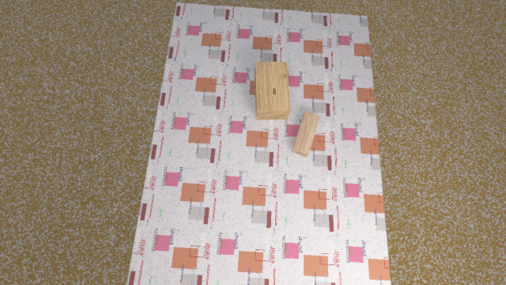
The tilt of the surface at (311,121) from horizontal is 0 degrees.
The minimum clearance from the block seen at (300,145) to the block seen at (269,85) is 0.046 meters.
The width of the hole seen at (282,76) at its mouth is 0.023 meters.
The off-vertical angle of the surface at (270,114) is 0 degrees.
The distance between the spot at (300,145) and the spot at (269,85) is 0.211 meters.
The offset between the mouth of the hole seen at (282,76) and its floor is 0.005 meters.
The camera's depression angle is 71 degrees.
